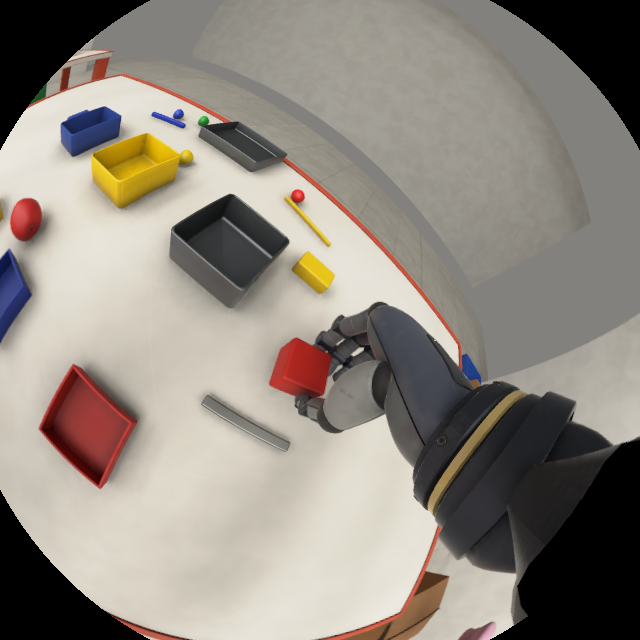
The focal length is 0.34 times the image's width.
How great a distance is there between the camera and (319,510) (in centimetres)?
18.3

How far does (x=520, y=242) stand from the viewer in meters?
3.880

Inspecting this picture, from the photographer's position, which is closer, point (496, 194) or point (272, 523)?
point (272, 523)

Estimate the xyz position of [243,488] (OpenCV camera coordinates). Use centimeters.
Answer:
(-7.2, 15.9, 15.4)

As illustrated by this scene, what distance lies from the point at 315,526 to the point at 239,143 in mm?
645

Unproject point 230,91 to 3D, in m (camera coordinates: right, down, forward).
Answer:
(-1.552, -3.962, 2.037)

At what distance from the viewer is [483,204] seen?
3802 millimetres

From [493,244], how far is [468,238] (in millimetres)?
790

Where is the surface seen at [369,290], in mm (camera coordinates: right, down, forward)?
(89, -53, 385)

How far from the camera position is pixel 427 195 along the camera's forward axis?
4339 millimetres

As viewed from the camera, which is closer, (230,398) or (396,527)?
(230,398)

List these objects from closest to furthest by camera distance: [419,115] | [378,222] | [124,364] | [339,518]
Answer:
[124,364], [339,518], [378,222], [419,115]

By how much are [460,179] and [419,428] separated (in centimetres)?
593.8

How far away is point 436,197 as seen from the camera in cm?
427.4

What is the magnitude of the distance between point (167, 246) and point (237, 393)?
0.178 meters

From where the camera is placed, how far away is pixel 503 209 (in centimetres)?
359.5

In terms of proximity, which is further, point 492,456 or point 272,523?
point 272,523

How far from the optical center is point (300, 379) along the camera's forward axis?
165 millimetres

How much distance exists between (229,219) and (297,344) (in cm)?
19.4

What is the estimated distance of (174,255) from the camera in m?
0.182

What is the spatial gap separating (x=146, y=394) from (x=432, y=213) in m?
6.089

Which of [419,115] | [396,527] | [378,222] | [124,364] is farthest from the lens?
[419,115]

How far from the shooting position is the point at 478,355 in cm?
349.4
